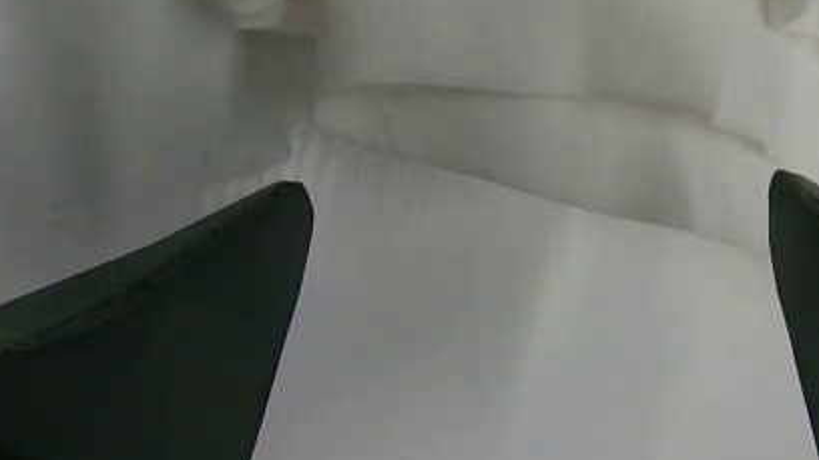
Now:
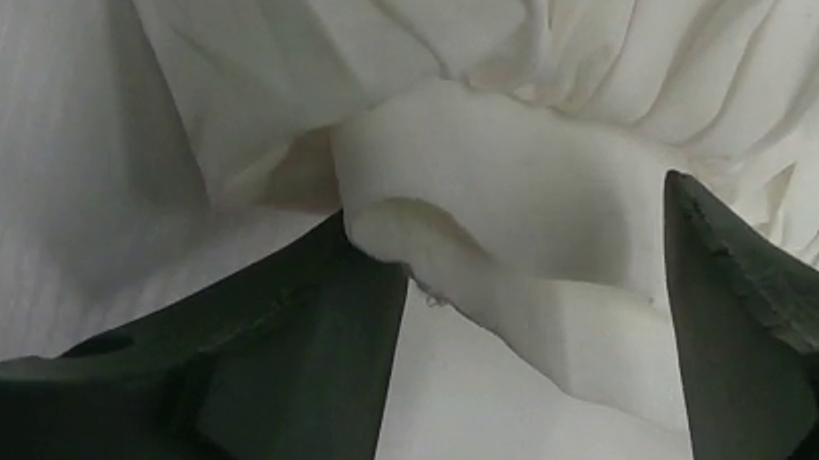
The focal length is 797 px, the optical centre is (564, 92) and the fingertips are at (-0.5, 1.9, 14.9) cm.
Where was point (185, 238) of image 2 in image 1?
[228, 51]
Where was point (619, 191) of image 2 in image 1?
[671, 10]
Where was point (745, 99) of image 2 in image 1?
out of view
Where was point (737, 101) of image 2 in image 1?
out of view
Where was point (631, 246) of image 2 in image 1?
[687, 66]
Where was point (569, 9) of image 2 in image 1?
out of view
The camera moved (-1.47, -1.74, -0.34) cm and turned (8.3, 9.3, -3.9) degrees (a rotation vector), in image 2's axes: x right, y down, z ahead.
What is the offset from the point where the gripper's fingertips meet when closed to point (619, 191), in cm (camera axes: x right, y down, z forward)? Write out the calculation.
Same point in image 1: (671, 10)
Lens distortion: small
With the camera's turn undone = (671, 10) rotated by (-8.3, -9.3, 3.9) degrees = (542, 129)
Shift in x = 542 − 619 = -77 px
Pixels from centre = 542 − 564 = -22 px
Depth = (focal length × move right − pixels from centre × move ahead) / shift = (797 × (-1.47) − (-22) × (-0.34)) / (-77) = (-1171.59 − 7.48) / (-77) = -1179.07 / (-77) = 15.3 cm
Right of the camera = (x − centre x) × depth / focal length = (619 − 564) × 15.3 / 797 = 1.1 cm
Down from the camera = (y − centre y) × depth / focal length = (191 − 92) × 15.3 / 797 = 1.9 cm
Offset = (right, down, depth) − fingertips = (1.1, 1.9, 15.3) − (-0.5, 1.9, 14.9) = (1.6, 0.0, 0.4) cm
Is that point where the fingertips would close? yes
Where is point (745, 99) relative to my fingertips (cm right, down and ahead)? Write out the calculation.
Same point in image 1: out of view, so can't triangulate
Depth by eye ≈ 16.7 cm
Right of the camera = (x − centre x) × depth / focal length = (745 − 564) × 16.7 / 797 = 3.8 cm
Down from the camera = (y − centre y) × depth / focal length = (99 − 92) × 16.7 / 797 = 0.1 cm
Offset = (right, down, depth) − fingertips = (3.8, 0.1, 16.7) − (-0.5, 1.9, 14.9) = (4.3, -1.8, 1.8) cm
Is that point where the fingertips would close? no
